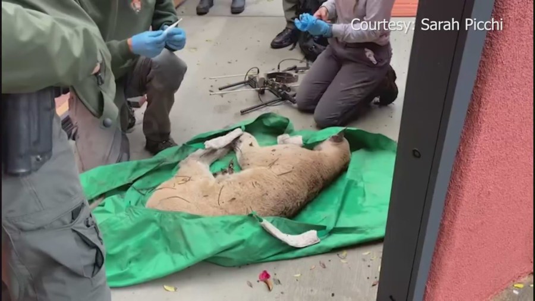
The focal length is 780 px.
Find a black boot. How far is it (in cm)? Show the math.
Pixel: (388, 88)
Edge pixels: (384, 105), (391, 66)
Span in the image = sqrt((391 - 384)^2 + (105 - 66)^2) = 40 px
Physical span: about 18.0 cm
Distance = focal length * physical span / span in the image = 780 * 18.0 / 40 = 351.0 cm
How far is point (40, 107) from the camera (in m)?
2.054
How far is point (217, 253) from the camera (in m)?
2.589
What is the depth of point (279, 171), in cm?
281.4
